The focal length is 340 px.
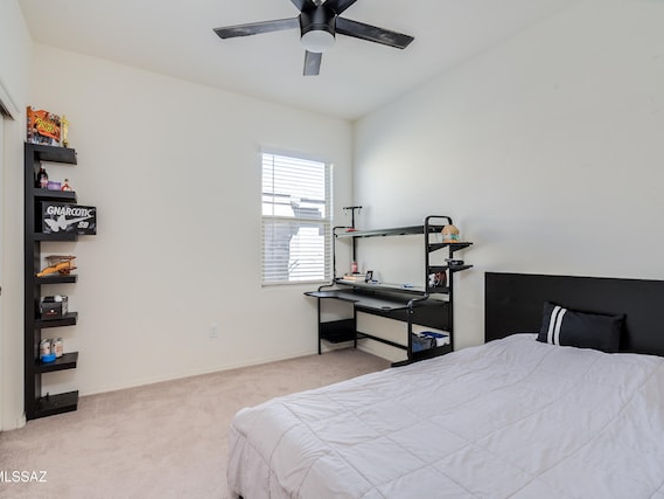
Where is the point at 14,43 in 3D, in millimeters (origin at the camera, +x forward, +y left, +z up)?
(2056, 2009, 1299)

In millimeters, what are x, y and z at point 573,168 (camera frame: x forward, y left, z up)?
(2263, -1570, 526)

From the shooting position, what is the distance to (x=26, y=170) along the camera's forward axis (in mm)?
2248

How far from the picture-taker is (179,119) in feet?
10.2

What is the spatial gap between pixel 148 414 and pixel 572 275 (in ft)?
10.1

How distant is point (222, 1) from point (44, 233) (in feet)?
6.58

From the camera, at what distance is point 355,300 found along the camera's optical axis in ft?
10.8

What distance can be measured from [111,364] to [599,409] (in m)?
3.30

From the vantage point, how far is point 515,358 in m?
2.08

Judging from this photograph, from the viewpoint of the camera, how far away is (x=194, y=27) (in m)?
2.39

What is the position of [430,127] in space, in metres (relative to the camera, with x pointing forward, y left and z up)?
(3.26, -0.93, 1.16)

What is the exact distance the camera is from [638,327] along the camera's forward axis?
75.7 inches

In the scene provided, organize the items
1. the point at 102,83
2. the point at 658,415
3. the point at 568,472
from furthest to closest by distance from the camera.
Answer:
the point at 102,83 → the point at 658,415 → the point at 568,472

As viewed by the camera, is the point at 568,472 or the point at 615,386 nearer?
the point at 568,472

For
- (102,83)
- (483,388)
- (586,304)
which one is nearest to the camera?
(483,388)

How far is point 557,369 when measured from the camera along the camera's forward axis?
1.86 meters

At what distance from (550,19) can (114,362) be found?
4234 mm

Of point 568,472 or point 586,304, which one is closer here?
point 568,472

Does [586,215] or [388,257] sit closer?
[586,215]

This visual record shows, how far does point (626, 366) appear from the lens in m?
1.70

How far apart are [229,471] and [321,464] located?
0.69m

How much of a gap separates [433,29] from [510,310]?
2.12 m

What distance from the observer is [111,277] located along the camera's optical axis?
2.81 m
